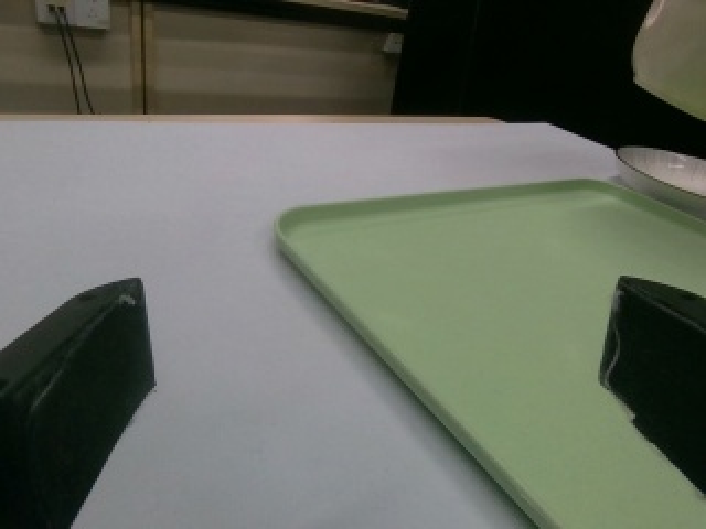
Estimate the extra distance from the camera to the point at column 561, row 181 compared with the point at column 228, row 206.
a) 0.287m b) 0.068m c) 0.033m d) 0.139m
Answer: d) 0.139m
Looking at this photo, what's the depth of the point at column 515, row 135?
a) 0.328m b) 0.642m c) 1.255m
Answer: b) 0.642m
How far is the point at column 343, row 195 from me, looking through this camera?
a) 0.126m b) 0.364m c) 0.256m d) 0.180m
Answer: b) 0.364m
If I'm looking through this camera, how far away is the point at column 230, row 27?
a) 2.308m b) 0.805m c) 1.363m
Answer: c) 1.363m
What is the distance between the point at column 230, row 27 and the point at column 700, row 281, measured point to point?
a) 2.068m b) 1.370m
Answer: b) 1.370m
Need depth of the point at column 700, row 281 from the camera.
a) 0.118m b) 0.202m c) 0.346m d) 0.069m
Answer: c) 0.346m
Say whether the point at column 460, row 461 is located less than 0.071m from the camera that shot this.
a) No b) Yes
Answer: a) No
